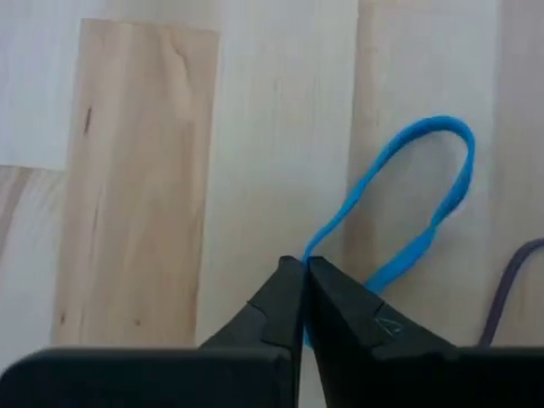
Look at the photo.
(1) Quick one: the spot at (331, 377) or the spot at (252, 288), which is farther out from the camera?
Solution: The spot at (252, 288)
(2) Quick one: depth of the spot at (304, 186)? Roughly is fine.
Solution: About 115 mm
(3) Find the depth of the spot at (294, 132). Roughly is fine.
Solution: About 116 mm
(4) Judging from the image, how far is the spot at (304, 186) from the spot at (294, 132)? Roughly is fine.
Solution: About 17 mm
